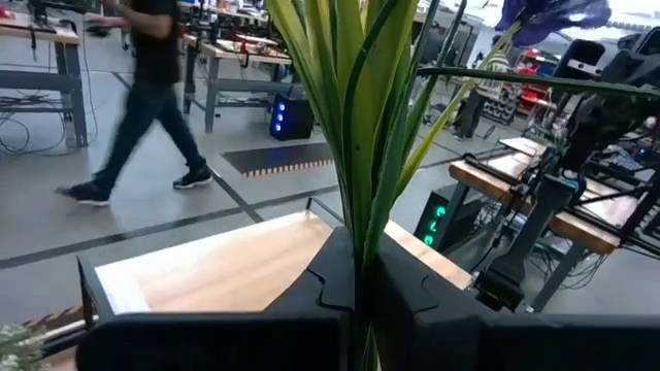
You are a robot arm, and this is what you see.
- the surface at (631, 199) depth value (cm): 188.5
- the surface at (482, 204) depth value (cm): 214.1
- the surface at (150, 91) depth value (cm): 183.1
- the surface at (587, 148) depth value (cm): 53.2
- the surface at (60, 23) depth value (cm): 240.1
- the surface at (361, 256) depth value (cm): 9.5
